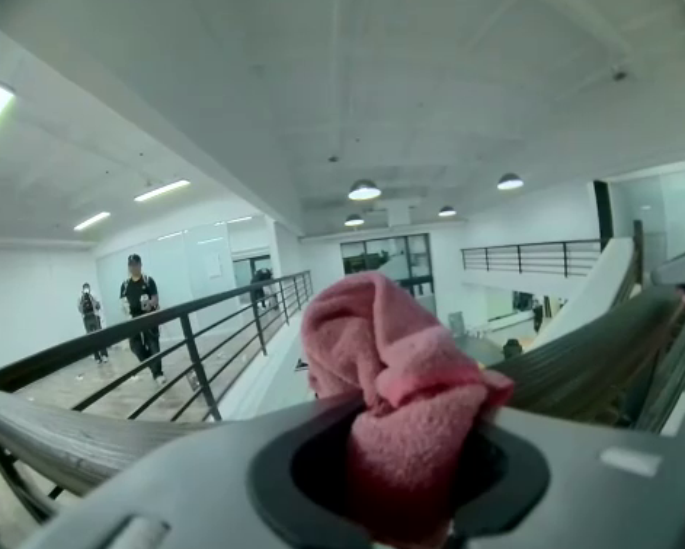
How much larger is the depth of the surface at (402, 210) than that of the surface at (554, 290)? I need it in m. 2.29 m
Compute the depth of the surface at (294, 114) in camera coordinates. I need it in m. 3.16 m
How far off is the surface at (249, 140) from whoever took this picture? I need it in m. 2.45 m
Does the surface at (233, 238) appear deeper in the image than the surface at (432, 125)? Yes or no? Yes
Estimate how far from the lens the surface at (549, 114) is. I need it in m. 2.49 m
